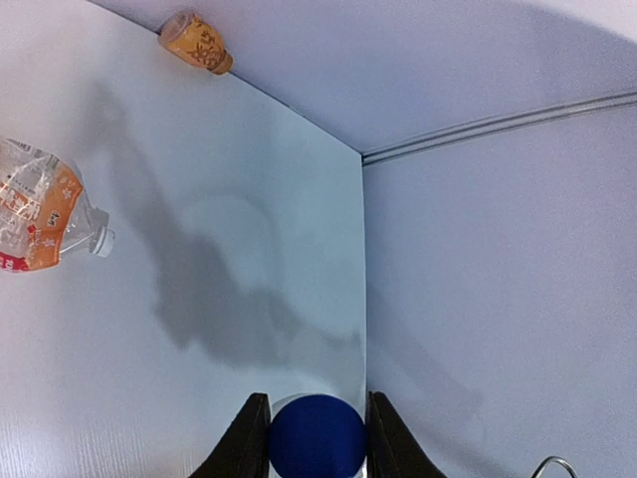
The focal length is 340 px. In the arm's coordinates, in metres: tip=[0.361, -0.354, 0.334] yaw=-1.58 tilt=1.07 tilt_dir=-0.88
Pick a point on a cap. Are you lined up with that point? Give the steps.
Cap: at (103, 244)
Where the gripper would land if lowered vertically: (317, 409)
Offset right in the picture ≈ 0.031 m (measured in the arm's xy plane; from this camera angle, the point appears left of the landing spot)
Offset up in the picture ≈ 0.075 m
Picture right, in the arm's axes = (cos(yaw), sin(yaw)) = (cos(-1.58), sin(-1.58)) = (-0.009, -1.000)
Picture up, in the arm's axes = (-sin(yaw), cos(yaw)) = (1.000, -0.009)
Move = offset right × picture right + offset up × picture up = 0.031 × (-0.009, -1.000) + 0.075 × (1.000, -0.009) = (0.075, -0.032) m
New position = tip + move = (0.361, -0.354) + (0.075, -0.032) = (0.436, -0.386) m
Length of the move = √(0.075² + (-0.032)²) = 0.082 m
Lined up (within 0.02 m)? 0.082 ≥ 0.02, so no
